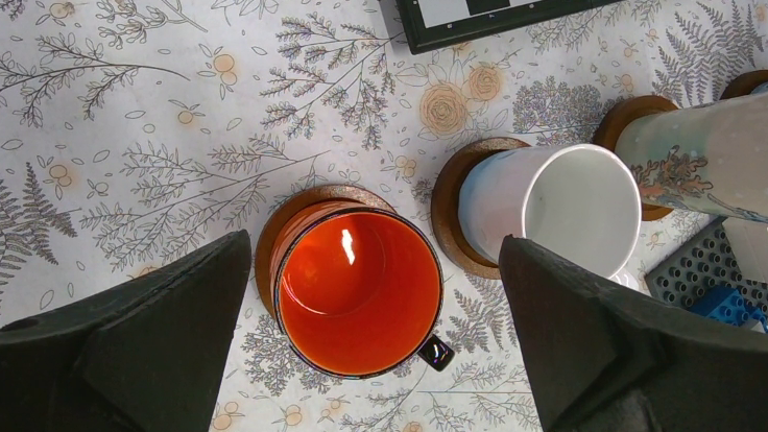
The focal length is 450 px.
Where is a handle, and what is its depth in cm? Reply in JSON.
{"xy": [434, 352], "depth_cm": 25.4}
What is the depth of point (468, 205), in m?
0.316
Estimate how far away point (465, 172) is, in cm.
33.3
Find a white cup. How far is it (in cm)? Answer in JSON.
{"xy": [551, 195], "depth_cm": 34.1}
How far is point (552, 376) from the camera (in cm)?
11.0
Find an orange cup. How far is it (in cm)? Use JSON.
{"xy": [354, 263], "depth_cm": 30.8}
